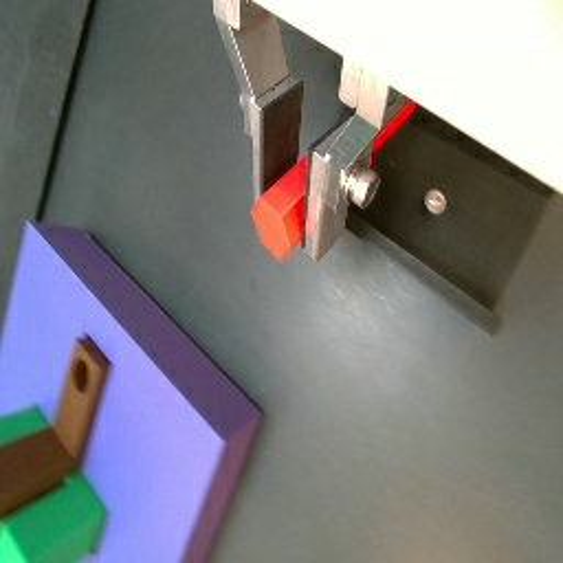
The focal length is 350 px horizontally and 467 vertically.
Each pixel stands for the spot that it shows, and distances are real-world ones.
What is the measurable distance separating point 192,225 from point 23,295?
0.516 ft

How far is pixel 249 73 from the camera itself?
12.7 centimetres

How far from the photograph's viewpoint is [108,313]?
0.817 feet

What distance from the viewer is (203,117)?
10.90 inches

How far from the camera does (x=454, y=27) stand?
0.060 metres

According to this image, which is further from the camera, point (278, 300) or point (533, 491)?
point (278, 300)

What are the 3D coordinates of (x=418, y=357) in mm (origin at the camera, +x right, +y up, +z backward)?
(88, -34, -208)

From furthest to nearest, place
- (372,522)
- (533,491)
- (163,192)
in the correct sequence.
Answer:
(163,192), (372,522), (533,491)

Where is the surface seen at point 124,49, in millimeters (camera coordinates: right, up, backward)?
(-139, 162, -315)

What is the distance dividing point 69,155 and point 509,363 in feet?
1.314

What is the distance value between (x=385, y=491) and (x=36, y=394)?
0.283 metres

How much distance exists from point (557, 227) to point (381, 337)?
0.333 ft

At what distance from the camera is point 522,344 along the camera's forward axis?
185 millimetres

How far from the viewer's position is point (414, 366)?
8.25 inches

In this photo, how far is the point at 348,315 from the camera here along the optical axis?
227mm

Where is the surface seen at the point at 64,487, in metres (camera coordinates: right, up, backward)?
(-0.156, -0.113, -0.252)

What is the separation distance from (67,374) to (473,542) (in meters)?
0.282

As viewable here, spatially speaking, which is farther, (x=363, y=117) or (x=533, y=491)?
(x=533, y=491)

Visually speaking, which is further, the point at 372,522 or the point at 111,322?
the point at 111,322

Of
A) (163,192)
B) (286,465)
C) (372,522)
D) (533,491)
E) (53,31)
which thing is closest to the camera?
(533,491)

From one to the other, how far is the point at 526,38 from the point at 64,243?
326 millimetres

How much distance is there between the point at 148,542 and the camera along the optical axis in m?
0.235

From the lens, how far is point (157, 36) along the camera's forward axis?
0.975 feet
